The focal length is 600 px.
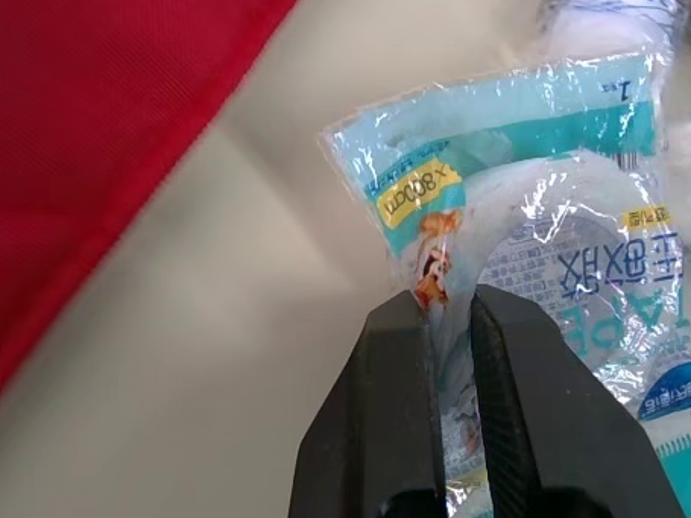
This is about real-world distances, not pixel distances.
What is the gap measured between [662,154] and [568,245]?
0.036 m

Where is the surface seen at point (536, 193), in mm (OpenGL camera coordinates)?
(33, 11, -102)

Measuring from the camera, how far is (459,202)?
0.334ft

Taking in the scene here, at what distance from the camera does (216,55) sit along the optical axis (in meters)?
0.107

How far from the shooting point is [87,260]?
91 mm

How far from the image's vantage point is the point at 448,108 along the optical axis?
0.347 feet

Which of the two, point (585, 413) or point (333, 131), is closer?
point (585, 413)

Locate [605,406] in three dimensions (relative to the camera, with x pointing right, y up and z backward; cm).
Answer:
(2.9, -1.7, -6.5)

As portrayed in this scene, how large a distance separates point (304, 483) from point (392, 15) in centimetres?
10.7

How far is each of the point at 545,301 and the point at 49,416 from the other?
7.8cm

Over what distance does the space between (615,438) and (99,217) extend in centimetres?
7.7

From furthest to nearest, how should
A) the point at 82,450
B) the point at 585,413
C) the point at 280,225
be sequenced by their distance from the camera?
the point at 280,225
the point at 82,450
the point at 585,413

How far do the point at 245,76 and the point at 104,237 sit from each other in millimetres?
39

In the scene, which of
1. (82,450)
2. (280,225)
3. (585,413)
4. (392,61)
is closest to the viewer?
(585,413)

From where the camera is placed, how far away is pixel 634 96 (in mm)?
110

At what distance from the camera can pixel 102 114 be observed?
0.311 feet

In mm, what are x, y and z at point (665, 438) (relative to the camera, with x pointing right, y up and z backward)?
(61, -34, -108)

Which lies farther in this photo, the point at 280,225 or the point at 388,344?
the point at 280,225

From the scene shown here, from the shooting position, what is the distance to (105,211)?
0.093 metres

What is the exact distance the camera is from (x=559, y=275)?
0.335 feet

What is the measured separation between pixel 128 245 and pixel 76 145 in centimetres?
1.7

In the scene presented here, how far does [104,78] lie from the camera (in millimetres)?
95

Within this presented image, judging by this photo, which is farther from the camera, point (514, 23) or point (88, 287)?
point (514, 23)
